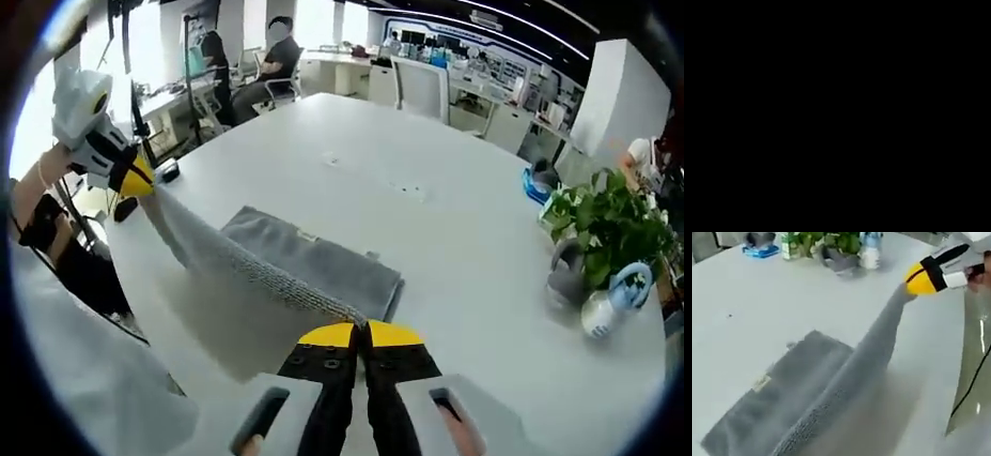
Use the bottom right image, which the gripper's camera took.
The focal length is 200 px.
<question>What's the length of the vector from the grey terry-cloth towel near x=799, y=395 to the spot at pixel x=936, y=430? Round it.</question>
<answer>about 28 centimetres</answer>
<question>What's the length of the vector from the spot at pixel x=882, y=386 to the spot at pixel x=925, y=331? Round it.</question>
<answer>about 26 centimetres</answer>
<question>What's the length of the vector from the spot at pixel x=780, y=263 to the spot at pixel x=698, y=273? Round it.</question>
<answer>about 38 centimetres</answer>
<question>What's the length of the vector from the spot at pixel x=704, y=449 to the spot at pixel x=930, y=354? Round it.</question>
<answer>about 53 centimetres</answer>
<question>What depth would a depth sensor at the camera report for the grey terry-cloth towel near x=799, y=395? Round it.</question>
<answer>about 34 centimetres</answer>
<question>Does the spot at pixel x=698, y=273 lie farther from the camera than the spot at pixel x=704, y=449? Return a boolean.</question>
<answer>true</answer>
